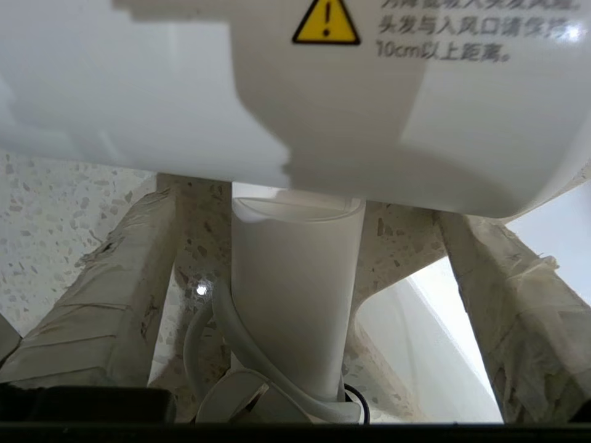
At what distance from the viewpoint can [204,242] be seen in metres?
0.15

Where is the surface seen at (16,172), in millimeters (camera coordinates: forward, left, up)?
(156, 114, 20)

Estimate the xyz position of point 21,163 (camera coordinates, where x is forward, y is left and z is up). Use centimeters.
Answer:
(15.5, 11.1, 2.4)

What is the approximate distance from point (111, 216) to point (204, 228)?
0.04 metres

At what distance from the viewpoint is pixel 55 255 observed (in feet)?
0.55

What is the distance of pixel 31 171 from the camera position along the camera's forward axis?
0.512ft

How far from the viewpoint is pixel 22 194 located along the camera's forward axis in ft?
0.52

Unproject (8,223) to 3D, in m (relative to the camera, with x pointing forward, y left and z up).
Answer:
(0.164, 0.123, -0.001)

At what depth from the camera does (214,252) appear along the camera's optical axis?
15.3 centimetres

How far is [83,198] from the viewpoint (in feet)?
0.52

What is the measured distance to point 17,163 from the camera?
0.509ft

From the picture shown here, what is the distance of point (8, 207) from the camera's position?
0.16m

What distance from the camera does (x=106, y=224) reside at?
16.0 centimetres
